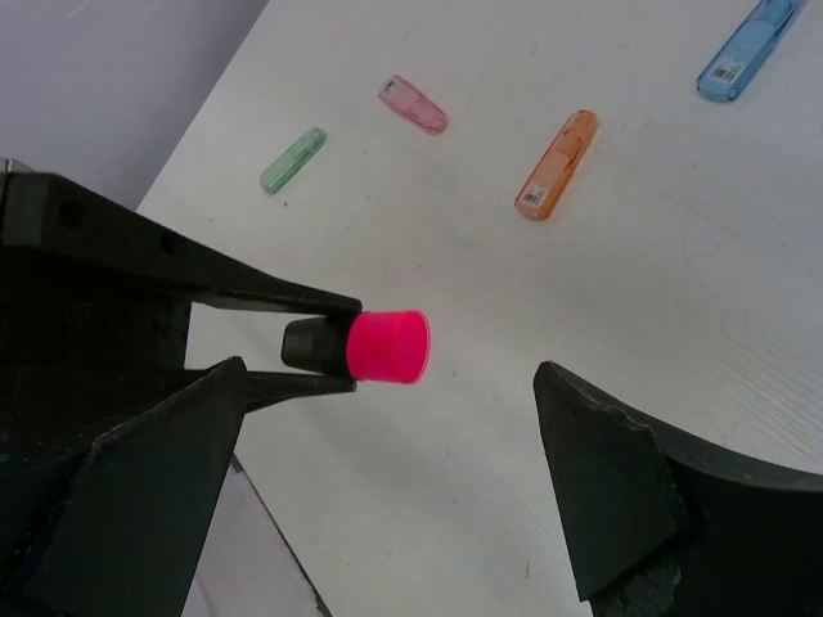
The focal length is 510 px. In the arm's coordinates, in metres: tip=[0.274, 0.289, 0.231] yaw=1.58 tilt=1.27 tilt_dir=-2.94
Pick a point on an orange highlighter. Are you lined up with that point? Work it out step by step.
Orange highlighter: pixel (542, 192)
Where the gripper would land, going straight down: (572, 435)
Gap right in the picture ≈ 0.000 m
Gap up in the picture ≈ 0.167 m
Picture right, in the arm's axes = (cos(yaw), sin(yaw)) = (cos(1.58), sin(1.58)) = (-0.009, 1.000)
Picture up, in the arm's axes = (-sin(yaw), cos(yaw)) = (-1.000, -0.009)
Move = gap right × picture right + gap up × picture up = 0.000 × (-0.009, 1.000) + 0.167 × (-1.000, -0.009) = (-0.167, -0.002) m
New position = tip + move = (0.274, 0.289) + (-0.167, -0.002) = (0.107, 0.287) m
Distance to move = √((-0.167)² + (-0.002)²) = 0.167 m
Lined up (within 0.02 m)? 0.167 ≥ 0.02, so no
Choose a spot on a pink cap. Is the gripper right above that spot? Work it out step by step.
Pink cap: pixel (390, 343)
Where the gripper would land, going straight down: (572, 435)
Gap right in the picture ≈ -0.014 m
Gap up in the picture ≈ 0.015 m
Picture right, in the arm's axes = (cos(yaw), sin(yaw)) = (cos(1.58), sin(1.58)) = (-0.009, 1.000)
Picture up, in the arm's axes = (-sin(yaw), cos(yaw)) = (-1.000, -0.009)
Move = gap right × picture right + gap up × picture up = -0.014 × (-0.009, 1.000) + 0.015 × (-1.000, -0.009) = (-0.015, -0.014) m
New position = tip + move = (0.274, 0.289) + (-0.015, -0.014) = (0.259, 0.275) m
Distance to move = √((-0.015)² + (-0.014)²) = 0.021 m
Lined up (within 0.02 m)? 0.021 ≥ 0.02, so no
